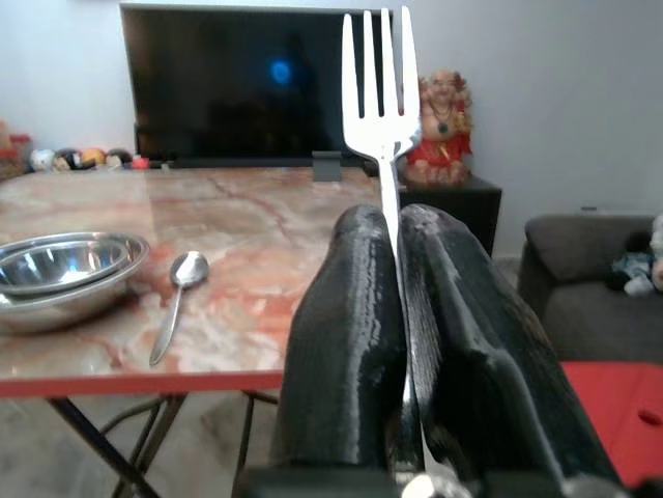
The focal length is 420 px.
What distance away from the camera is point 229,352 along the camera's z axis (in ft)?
1.114

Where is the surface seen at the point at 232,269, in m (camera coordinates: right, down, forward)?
(-0.114, 0.030, 0.489)

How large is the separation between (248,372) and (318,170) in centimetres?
73.2

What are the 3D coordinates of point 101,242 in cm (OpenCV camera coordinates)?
(-24.1, -0.2, 43.8)

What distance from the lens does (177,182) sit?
972mm

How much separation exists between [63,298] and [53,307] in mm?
10

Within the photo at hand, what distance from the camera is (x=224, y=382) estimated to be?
31.1 cm

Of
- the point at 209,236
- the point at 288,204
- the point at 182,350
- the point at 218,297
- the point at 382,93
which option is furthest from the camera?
the point at 288,204

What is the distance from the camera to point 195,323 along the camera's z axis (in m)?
0.378

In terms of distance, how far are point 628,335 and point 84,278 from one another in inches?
44.34

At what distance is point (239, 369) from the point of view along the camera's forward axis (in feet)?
1.042

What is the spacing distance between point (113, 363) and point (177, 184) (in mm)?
687

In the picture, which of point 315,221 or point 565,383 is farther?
point 315,221

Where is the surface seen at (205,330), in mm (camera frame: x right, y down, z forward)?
(-110, 76, 368)

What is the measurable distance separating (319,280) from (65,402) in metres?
0.763

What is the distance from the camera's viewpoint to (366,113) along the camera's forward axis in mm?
122

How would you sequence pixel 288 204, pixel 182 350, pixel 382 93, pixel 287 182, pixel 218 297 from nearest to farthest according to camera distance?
pixel 382 93, pixel 182 350, pixel 218 297, pixel 288 204, pixel 287 182

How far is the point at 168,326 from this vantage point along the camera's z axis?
0.373 m

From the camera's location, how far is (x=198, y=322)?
38.0 centimetres

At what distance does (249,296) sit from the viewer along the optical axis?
42.6 centimetres

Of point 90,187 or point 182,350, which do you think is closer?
point 182,350

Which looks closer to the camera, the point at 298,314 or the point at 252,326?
the point at 298,314

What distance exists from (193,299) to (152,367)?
106 millimetres
